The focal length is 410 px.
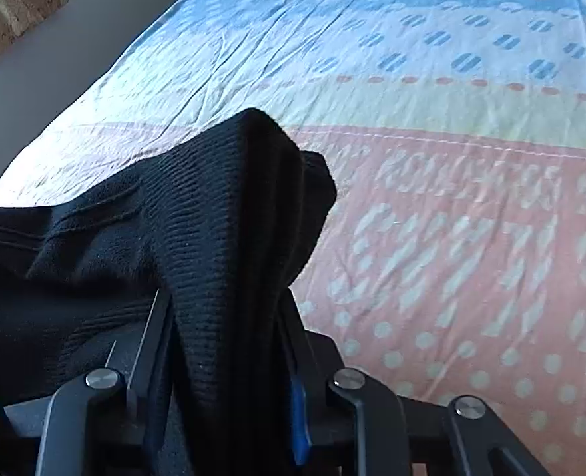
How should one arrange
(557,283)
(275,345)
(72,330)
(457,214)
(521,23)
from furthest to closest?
(521,23) → (457,214) → (557,283) → (72,330) → (275,345)

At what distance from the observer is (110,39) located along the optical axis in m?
1.36

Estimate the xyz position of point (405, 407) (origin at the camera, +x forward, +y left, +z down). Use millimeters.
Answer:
(82, -26, 37)

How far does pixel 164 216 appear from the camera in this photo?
0.13 metres

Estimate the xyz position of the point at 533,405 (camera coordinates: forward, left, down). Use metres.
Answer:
(0.167, -0.123, 0.085)

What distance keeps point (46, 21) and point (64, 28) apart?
0.249ft

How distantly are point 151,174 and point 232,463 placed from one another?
0.10m

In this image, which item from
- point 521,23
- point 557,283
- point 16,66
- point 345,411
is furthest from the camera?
point 16,66

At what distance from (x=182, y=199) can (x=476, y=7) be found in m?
0.44

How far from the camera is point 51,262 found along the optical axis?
6.16 inches

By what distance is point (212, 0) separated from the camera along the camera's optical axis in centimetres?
72.8

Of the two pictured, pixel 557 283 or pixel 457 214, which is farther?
pixel 457 214

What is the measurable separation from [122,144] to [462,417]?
46.8cm

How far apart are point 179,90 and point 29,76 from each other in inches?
42.12

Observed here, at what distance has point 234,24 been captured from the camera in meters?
0.58

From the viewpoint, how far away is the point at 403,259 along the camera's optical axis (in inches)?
9.68

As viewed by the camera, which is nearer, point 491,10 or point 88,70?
point 491,10

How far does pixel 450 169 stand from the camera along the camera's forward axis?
27.3cm

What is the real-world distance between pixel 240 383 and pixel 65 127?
609 mm

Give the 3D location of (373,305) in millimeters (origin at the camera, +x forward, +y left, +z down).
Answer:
(235, -48, 39)

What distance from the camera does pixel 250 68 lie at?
1.511 ft

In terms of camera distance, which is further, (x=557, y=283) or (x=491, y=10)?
(x=491, y=10)

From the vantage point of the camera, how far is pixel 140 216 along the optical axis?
0.14m
